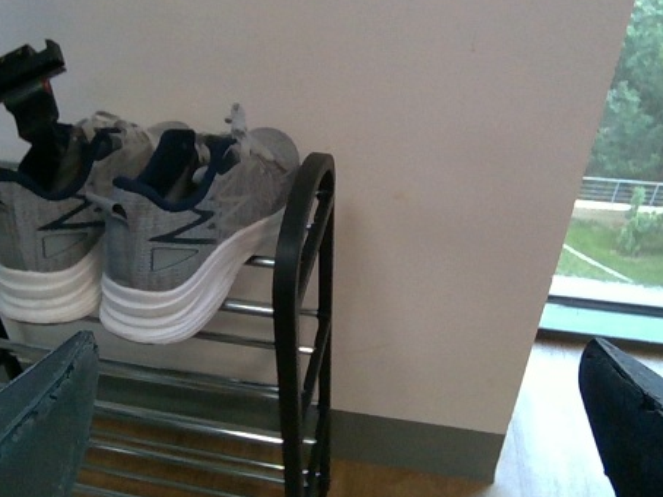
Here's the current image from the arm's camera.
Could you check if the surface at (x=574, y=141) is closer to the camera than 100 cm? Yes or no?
yes

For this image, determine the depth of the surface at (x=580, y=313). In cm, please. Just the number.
120.8

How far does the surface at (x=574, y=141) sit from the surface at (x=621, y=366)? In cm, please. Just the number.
50.9

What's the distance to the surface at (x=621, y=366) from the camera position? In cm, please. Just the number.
9.3

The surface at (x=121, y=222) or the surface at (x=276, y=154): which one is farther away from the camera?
surface at (x=276, y=154)

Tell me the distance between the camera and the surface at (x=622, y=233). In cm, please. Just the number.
113.3

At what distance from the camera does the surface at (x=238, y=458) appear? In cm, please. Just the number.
92.5

